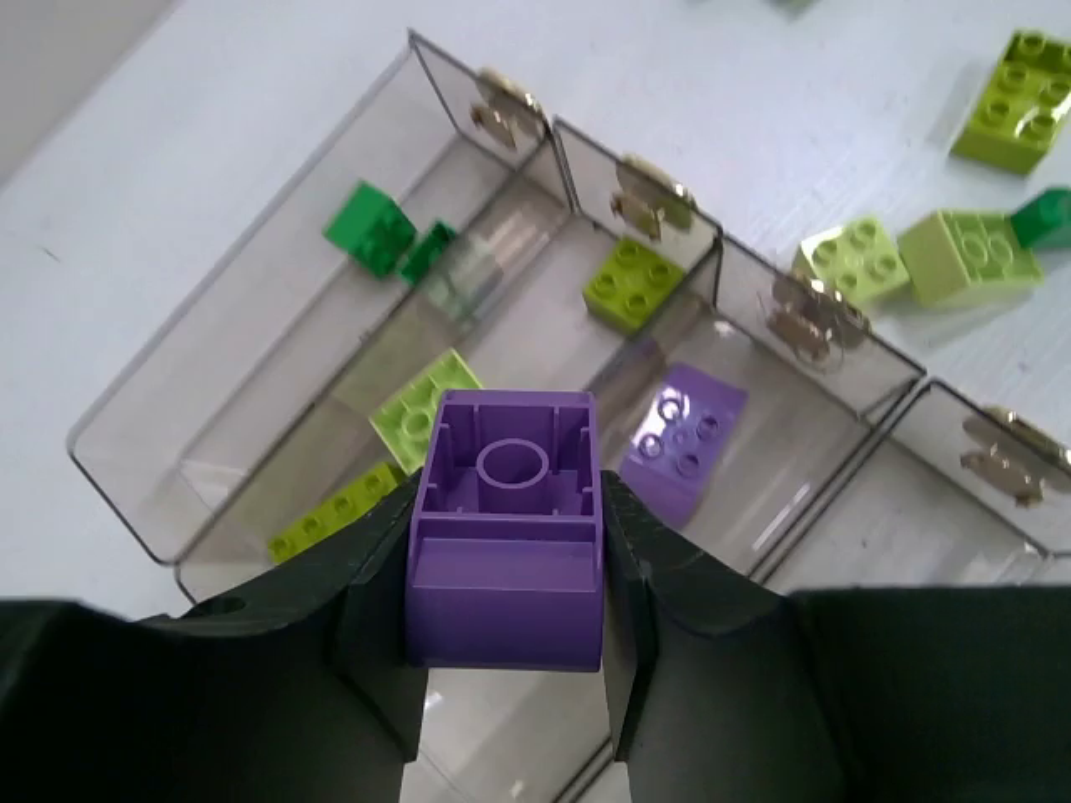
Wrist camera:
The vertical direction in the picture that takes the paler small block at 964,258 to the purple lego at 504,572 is down.
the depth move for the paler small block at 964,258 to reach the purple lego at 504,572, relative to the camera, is closer
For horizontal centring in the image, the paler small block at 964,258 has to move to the left.
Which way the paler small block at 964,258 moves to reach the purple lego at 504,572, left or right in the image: left.
